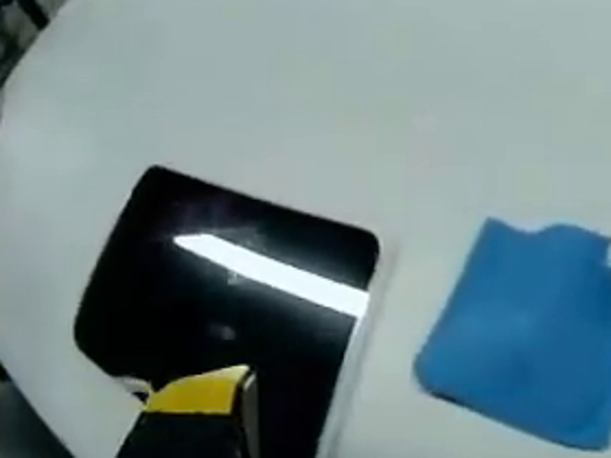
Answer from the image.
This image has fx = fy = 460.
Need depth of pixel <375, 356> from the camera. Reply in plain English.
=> The depth is 0.241 m.
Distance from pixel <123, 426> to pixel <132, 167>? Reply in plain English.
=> Somewhere around 0.212 m.
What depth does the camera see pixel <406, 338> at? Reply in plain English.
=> Pixel <406, 338> sits about 0.238 m away.
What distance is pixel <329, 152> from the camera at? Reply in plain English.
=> It's 0.309 m away.
